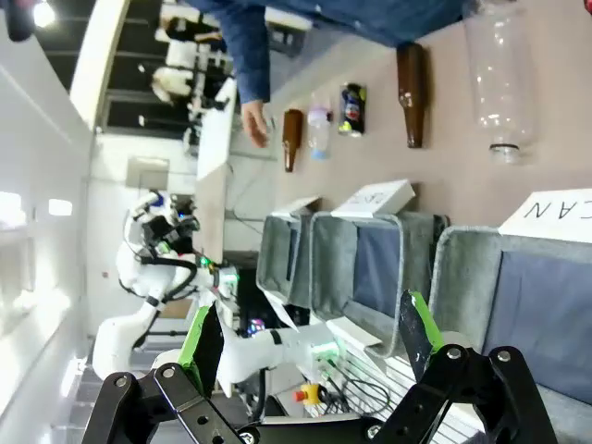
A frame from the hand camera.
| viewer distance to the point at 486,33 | 40.1 centimeters |
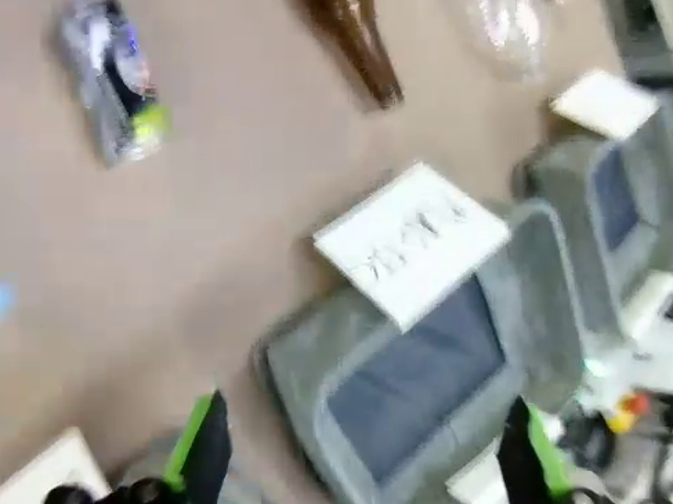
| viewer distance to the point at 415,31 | 46.7 centimeters |
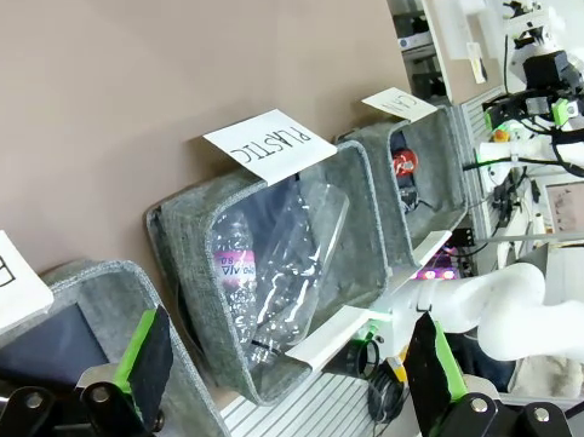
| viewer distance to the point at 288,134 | 49.9 centimeters |
